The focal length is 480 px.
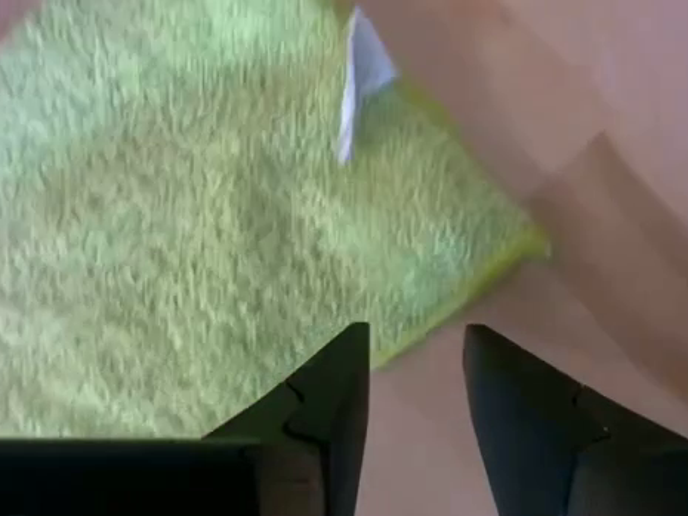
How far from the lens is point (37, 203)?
0.158 meters

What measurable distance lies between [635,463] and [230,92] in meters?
0.131

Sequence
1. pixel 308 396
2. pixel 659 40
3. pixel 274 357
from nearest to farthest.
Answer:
pixel 308 396 < pixel 659 40 < pixel 274 357

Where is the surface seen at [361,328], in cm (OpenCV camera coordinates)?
(0.4, 1.5, 10.1)

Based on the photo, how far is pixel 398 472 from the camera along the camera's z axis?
0.371ft

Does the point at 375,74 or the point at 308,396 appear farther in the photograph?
the point at 375,74

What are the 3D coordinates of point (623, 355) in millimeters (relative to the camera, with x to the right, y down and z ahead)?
(61, 21, 99)

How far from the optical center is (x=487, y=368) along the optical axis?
8.7cm

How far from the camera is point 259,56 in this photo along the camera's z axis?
0.450ft

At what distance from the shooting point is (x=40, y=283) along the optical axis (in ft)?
0.513

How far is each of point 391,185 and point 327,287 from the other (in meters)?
0.031

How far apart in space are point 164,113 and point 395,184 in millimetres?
74

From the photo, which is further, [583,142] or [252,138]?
[252,138]

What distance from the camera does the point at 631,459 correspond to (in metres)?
0.047

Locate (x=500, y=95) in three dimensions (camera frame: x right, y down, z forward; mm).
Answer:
(38, -39, 113)

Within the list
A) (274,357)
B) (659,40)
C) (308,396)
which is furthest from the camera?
(274,357)

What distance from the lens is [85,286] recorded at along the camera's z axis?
0.498ft

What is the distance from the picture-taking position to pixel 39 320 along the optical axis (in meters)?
0.156

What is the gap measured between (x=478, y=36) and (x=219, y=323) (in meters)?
0.102

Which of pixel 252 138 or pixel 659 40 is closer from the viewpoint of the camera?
pixel 659 40

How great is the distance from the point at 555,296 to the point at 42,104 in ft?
0.536

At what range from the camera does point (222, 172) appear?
0.140 meters
